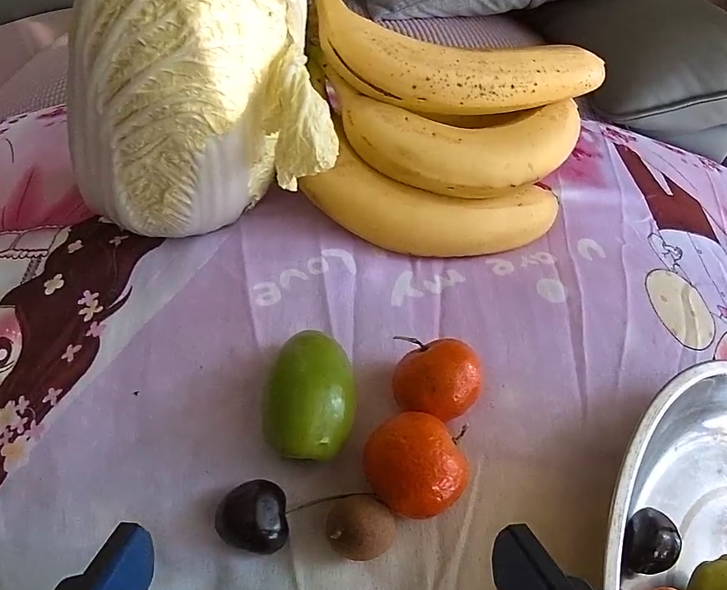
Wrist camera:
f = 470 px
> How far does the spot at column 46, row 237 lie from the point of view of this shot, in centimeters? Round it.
~24 cm
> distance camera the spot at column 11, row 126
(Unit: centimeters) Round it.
~34 cm
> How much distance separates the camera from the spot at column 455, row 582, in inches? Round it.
~6 in
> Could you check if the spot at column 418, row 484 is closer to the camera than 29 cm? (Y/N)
Y
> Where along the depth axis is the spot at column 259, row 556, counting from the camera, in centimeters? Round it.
~15 cm
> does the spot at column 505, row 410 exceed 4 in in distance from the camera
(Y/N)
Y
